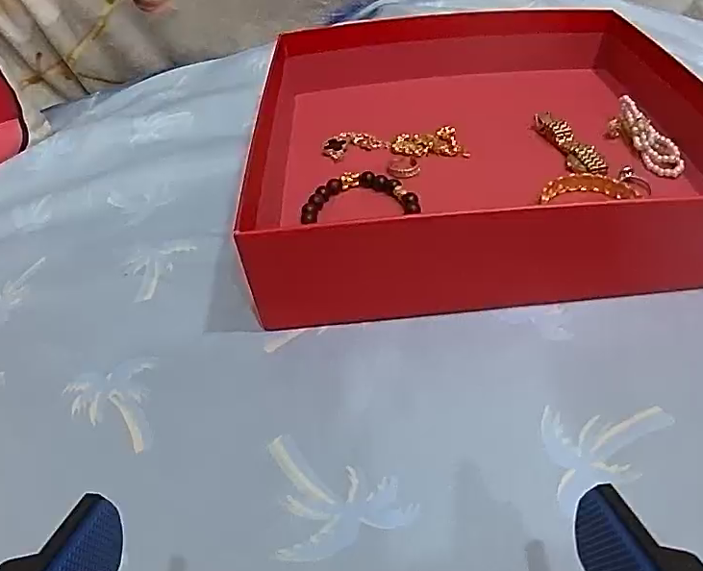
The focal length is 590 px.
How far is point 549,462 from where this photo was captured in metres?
0.169

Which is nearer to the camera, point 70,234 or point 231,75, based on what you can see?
point 70,234

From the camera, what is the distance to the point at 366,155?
0.335 m

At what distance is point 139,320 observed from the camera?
253 millimetres

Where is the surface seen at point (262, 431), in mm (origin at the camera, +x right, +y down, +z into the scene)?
(-30, 49, 193)

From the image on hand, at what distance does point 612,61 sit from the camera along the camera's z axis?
0.382 metres

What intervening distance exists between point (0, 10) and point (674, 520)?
2.230 ft

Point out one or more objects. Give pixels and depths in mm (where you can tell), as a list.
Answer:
- blue palm-print bedspread [247,430]: 195 mm
- dark bead bracelet [362,196]
- gold chain [396,145]
- gold watch-style band [568,145]
- pearl strand [645,142]

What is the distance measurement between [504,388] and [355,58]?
0.935 ft

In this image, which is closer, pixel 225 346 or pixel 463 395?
pixel 463 395

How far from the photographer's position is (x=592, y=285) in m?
0.223

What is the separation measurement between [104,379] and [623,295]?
21.6 centimetres

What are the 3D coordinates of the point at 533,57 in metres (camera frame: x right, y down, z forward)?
(0.132, -0.168, 0.396)

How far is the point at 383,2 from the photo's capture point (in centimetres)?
47.4

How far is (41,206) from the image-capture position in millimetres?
363

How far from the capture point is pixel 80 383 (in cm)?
22.2

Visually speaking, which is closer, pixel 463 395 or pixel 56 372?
pixel 463 395

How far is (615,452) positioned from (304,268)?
0.125 m
